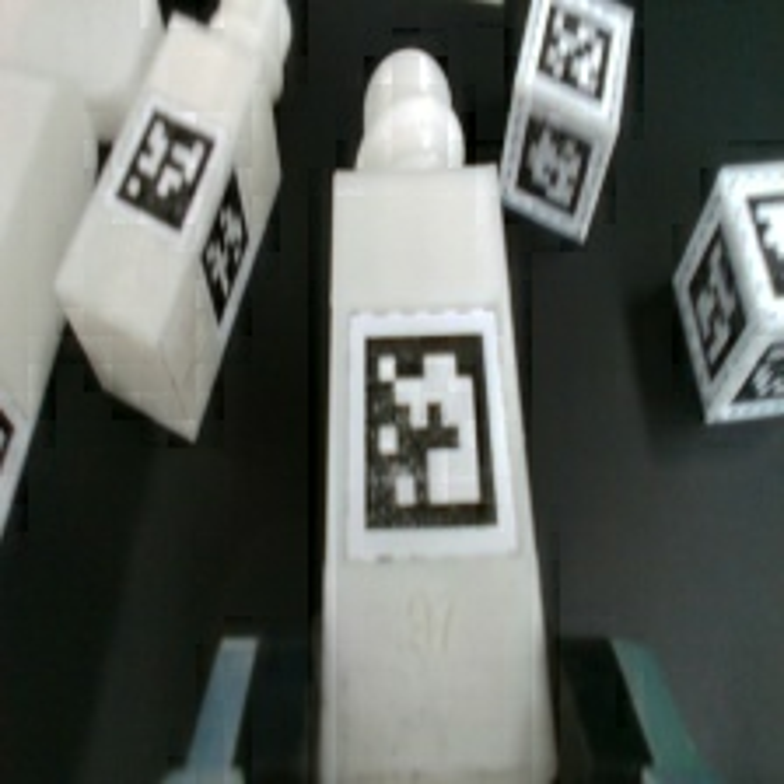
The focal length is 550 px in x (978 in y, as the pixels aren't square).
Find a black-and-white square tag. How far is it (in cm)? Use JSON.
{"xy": [166, 173], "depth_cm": 15.0}
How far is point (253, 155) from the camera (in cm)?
16.7
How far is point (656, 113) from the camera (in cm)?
20.3
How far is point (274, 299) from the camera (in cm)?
17.5
